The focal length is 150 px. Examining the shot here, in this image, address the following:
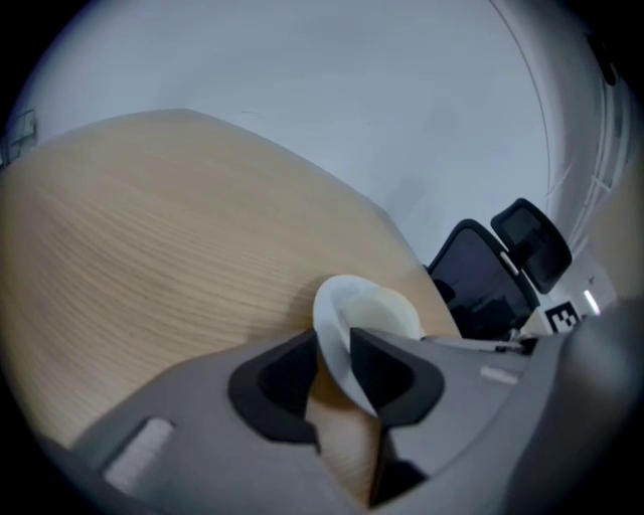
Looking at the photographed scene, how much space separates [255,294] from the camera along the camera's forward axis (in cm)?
11.1

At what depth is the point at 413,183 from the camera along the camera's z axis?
59.2 cm

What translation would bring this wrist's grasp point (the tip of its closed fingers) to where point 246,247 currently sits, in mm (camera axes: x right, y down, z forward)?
(-83, -61, 23)

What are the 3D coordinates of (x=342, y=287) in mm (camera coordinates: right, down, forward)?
(17, 31, 146)

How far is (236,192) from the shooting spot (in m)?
0.17

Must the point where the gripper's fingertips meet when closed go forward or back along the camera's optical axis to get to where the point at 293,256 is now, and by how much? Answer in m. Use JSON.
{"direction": "forward", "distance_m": 0.051}

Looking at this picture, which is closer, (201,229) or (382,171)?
(201,229)

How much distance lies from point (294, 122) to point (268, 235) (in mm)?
496

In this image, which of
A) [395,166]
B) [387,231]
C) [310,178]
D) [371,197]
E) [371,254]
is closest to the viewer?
[371,254]

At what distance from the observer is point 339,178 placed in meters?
0.56

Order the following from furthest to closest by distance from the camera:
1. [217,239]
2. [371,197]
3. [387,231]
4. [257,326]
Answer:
[371,197] → [387,231] → [217,239] → [257,326]

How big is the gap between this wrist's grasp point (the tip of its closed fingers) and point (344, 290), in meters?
0.04

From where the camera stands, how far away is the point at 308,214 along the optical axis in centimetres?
23.8

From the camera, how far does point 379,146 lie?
1.582 feet

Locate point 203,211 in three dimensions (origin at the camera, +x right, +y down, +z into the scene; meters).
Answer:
(-0.124, -0.045, 0.128)

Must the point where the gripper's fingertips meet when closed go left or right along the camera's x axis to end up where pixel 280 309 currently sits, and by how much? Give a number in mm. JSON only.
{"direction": "left", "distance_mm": 44}

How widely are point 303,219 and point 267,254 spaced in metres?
0.10

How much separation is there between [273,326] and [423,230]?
0.94 m

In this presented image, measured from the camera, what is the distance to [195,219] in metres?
0.12

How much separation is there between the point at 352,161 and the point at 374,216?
24.5cm

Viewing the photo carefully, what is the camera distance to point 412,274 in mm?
336

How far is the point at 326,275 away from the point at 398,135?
0.62 meters

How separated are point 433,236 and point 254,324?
1.04 meters

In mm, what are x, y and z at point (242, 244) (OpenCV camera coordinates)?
(-79, -10, 132)

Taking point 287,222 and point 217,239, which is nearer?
point 217,239

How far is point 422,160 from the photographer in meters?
0.52
